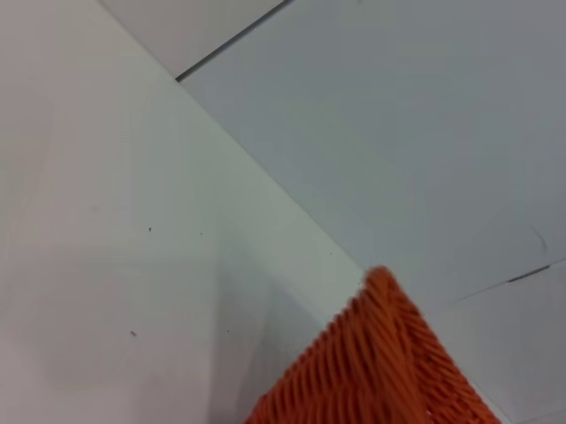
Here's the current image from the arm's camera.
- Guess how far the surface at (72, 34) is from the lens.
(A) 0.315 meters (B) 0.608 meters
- A
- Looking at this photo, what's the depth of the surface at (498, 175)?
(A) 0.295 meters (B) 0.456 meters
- B
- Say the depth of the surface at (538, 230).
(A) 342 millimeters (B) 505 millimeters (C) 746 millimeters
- B
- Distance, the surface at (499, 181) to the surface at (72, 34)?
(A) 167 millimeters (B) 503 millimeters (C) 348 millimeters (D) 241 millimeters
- C
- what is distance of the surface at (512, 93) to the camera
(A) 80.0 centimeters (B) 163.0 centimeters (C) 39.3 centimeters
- C
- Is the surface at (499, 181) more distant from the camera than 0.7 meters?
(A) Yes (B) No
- B
